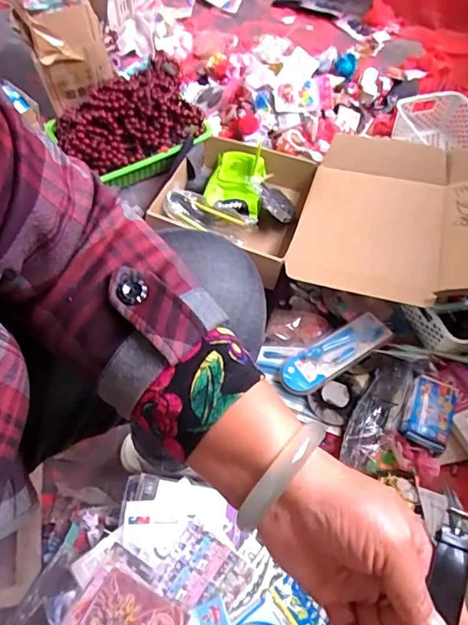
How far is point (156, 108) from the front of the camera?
3.470 ft

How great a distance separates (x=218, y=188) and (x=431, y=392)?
0.557 meters

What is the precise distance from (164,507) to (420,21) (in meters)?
1.715

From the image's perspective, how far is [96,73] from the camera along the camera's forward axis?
3.643 ft

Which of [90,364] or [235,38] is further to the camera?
[235,38]

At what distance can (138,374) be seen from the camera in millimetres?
286

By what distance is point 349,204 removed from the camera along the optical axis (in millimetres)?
924

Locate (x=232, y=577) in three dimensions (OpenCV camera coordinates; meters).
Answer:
(-0.002, 0.332, 0.598)

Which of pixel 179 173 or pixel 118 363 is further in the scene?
pixel 179 173

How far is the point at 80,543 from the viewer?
0.664 metres

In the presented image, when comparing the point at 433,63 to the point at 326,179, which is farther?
the point at 433,63

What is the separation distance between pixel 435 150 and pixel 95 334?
911mm

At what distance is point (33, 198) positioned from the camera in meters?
0.254

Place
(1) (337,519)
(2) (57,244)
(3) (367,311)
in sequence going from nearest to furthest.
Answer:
(1) (337,519) → (2) (57,244) → (3) (367,311)

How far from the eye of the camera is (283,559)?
0.264 meters

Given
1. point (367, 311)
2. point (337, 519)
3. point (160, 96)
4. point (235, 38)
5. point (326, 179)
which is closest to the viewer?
point (337, 519)

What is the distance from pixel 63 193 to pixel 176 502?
49.5 centimetres

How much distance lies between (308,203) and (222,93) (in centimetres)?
45.1

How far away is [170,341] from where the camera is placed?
0.278m

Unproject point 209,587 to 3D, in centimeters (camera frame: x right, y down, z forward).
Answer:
(-3.1, 34.2, 59.2)

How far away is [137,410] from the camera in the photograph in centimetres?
29.8

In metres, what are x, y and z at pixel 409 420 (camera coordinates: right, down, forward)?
(0.273, 0.168, 0.738)

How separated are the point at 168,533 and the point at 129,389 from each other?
416 millimetres
